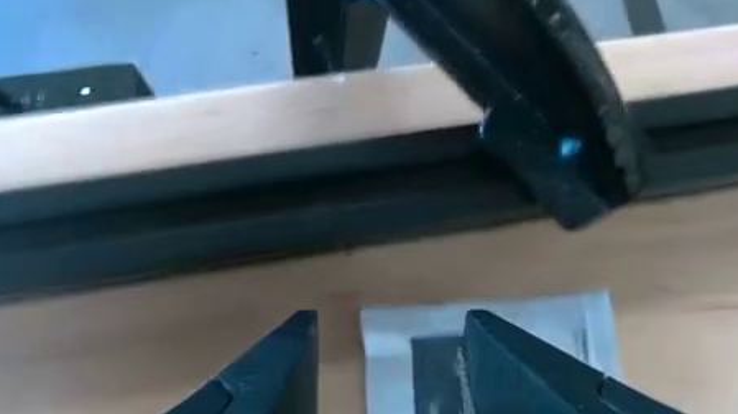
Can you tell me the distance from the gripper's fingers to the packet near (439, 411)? 21 millimeters
